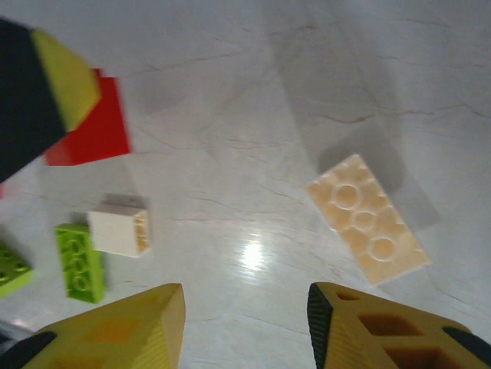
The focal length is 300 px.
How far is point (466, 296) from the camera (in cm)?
16.4
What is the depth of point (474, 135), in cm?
14.4
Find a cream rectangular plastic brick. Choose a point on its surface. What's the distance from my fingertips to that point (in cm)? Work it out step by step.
Where the fingertips would meet: pixel (246, 299), depth: about 9.3 cm
Cream rectangular plastic brick: pixel (348, 195), depth: about 14.8 cm
Ahead = object depth - fingertip depth = 14.8 - 9.3 = 5.5 cm
Right of the fingertips: about 5.1 cm
Down from the fingertips: about -3.0 cm
Distance = sqrt(ahead^2 + right^2 + down^2) = sqrt(5.5^2 + 5.1^2 + (-3.0)^2) = 8.1 cm
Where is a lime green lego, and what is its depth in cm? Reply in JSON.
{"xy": [80, 260], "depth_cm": 23.3}
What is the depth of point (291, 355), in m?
0.21
